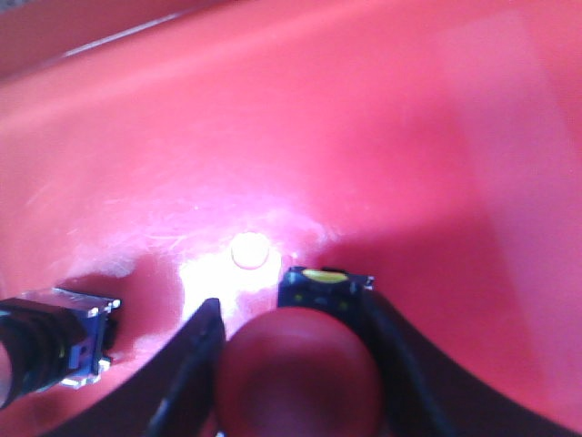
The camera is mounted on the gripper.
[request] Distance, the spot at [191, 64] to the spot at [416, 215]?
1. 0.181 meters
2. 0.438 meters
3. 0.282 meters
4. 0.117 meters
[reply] 4
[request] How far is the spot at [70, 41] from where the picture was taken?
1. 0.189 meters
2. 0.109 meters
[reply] 1
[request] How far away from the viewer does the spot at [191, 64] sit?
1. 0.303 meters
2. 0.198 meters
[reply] 2
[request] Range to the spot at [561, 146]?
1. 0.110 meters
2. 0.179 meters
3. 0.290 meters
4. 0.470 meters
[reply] 2
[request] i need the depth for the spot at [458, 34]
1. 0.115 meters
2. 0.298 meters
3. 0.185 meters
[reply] 3
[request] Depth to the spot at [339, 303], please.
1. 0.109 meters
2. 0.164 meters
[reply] 1
